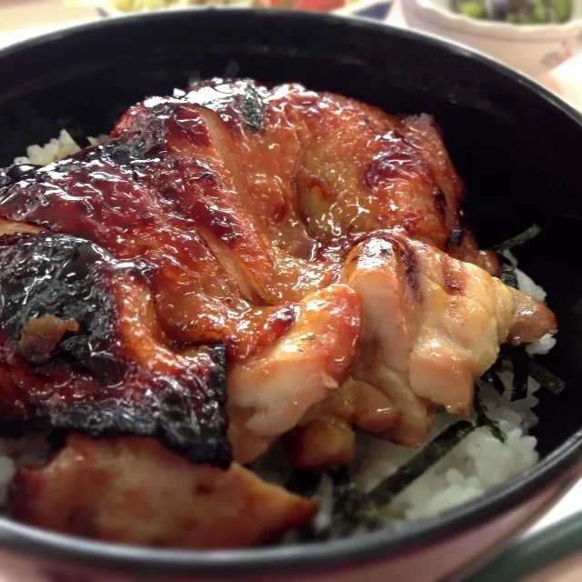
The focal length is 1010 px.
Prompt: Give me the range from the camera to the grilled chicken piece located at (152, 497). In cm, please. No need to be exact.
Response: approximately 19 cm

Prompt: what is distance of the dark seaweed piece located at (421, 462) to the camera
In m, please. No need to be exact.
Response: approximately 0.22 m

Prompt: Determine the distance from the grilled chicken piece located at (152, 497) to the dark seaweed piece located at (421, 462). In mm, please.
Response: approximately 64 mm

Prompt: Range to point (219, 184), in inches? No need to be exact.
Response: approximately 9 in

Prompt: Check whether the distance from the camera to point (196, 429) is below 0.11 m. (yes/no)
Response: no

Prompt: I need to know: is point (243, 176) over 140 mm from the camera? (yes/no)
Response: yes

